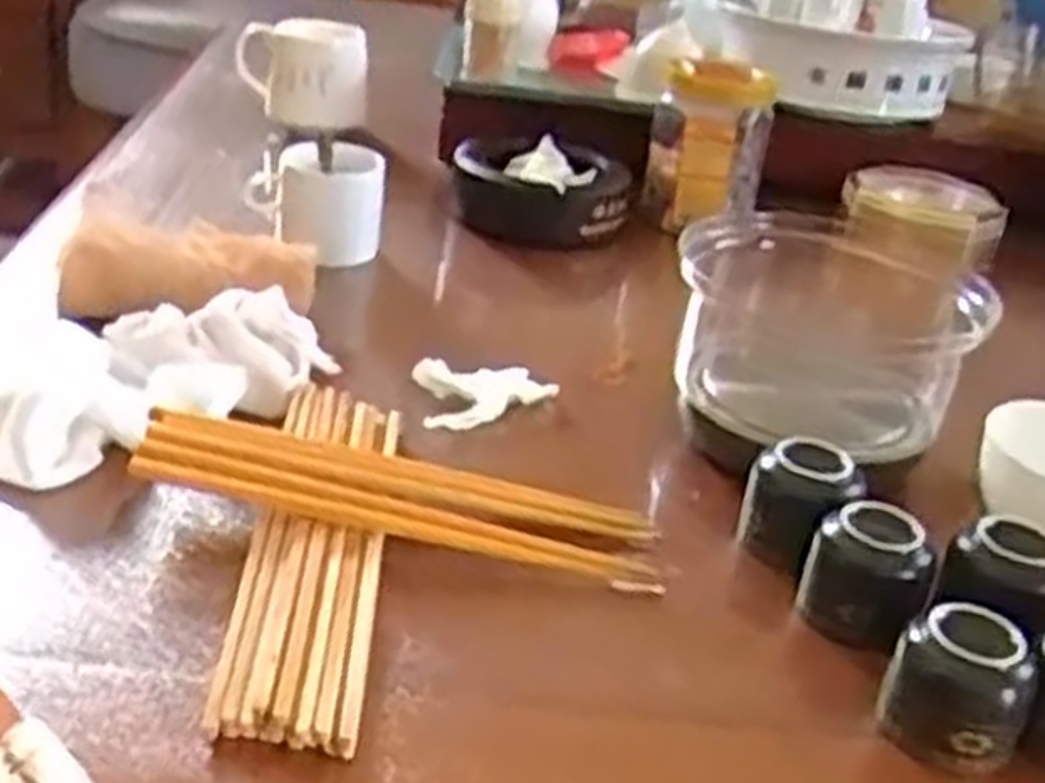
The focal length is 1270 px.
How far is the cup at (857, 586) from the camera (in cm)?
56.1
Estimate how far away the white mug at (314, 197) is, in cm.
87.2
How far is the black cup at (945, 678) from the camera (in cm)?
49.6
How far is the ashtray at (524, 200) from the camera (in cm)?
99.6
